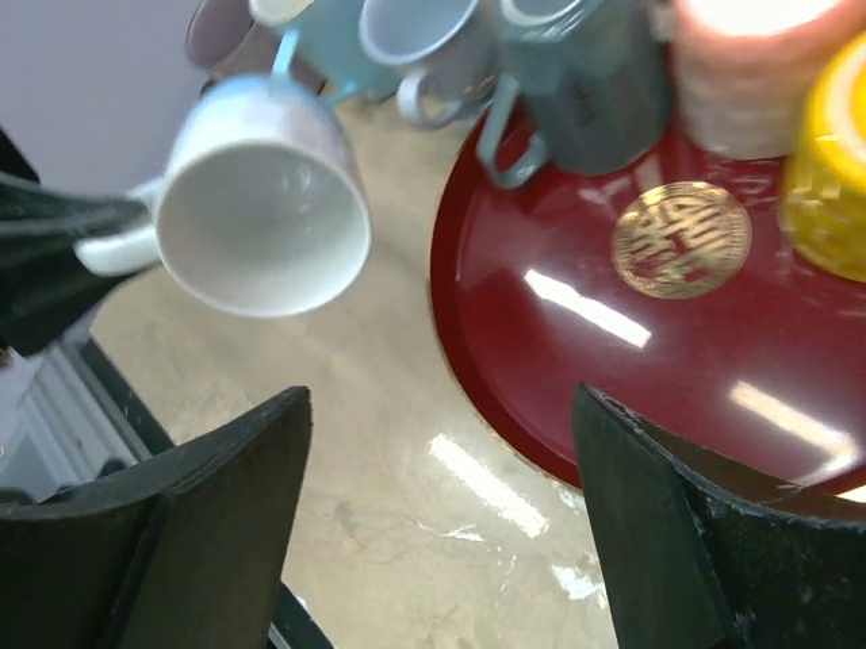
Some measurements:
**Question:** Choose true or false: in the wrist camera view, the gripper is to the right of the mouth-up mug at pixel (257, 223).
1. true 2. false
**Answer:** 1

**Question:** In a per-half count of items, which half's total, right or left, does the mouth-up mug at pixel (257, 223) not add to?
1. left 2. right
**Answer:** 2

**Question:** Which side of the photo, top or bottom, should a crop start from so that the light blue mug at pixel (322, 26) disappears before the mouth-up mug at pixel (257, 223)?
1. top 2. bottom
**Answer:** 1

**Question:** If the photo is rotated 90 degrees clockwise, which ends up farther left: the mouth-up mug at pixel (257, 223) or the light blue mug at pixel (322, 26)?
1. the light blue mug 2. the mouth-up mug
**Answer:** 2

